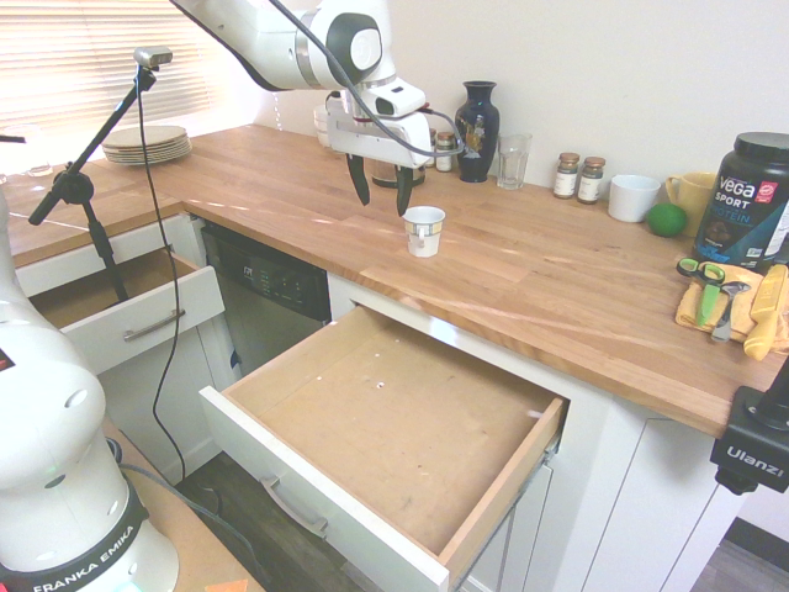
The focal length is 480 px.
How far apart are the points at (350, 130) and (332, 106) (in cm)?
4.9
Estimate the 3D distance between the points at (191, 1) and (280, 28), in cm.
14.9
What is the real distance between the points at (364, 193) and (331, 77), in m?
0.271
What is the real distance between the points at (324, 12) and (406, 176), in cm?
26.2
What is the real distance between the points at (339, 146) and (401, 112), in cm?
17.3
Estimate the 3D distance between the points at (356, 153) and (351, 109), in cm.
9.3
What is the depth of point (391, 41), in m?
0.682
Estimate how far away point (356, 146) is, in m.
0.791
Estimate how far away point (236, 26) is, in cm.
58.0
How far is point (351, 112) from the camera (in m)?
0.722
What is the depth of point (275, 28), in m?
0.612
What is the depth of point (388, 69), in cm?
69.4
